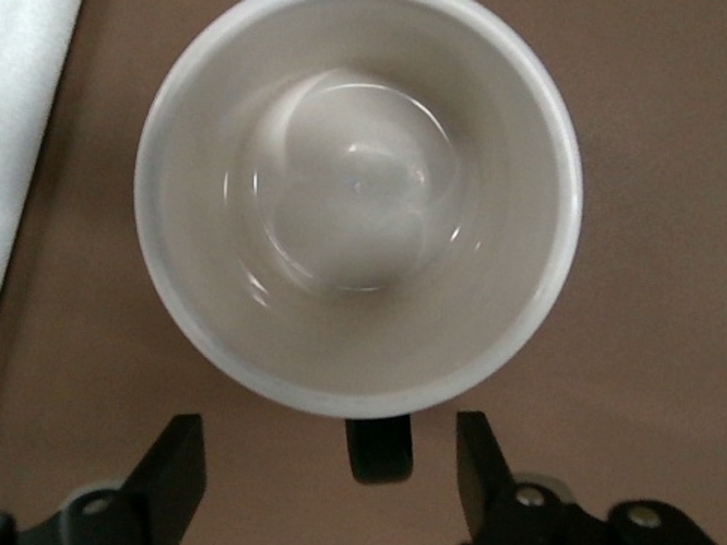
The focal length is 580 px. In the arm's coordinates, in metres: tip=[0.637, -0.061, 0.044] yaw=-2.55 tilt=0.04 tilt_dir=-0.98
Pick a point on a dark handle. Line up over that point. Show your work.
Dark handle: at (380, 443)
Spot straight below the gripper: (338, 373)
Gap right in the image ~ 0.015 m
Gap up in the image ~ -0.021 m
Image right, in the arm's axes = (cos(yaw), sin(yaw)) = (cos(-2.55), sin(-2.55)) = (-0.830, -0.558)
Image up, in the arm's axes = (-sin(yaw), cos(yaw)) = (0.558, -0.830)
Move = gap right * image right + gap up * image up = 0.015 * (-0.830, -0.558) + (-0.021) * (0.558, -0.830) = (-0.024, 0.009) m
New position = tip + move = (0.637, -0.061) + (-0.024, 0.009) = (0.613, -0.052) m
Distance to move = sqrt((-0.024)**2 + 0.009**2) = 0.026 m
Lined up before the move (within 0.02 m)? 0.026 >= 0.02, so no
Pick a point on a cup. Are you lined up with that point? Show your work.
Cup: at (359, 174)
Spot straight below the gripper: (338, 373)
Gap right in the image ~ 0.010 m
Gap up in the image ~ 0.072 m
Image right, in the arm's axes = (cos(yaw), sin(yaw)) = (cos(-2.55), sin(-2.55)) = (-0.830, -0.558)
Image up, in the arm's axes = (-sin(yaw), cos(yaw)) = (0.558, -0.830)
Move = gap right * image right + gap up * image up = 0.010 * (-0.830, -0.558) + 0.072 * (0.558, -0.830) = (0.032, -0.065) m
New position = tip + move = (0.637, -0.061) + (0.032, -0.065) = (0.669, -0.126) m
Distance to move = sqrt(0.032**2 + (-0.065)**2) = 0.072 m
Lined up (within 0.02 m)? 0.072 >= 0.02, so no
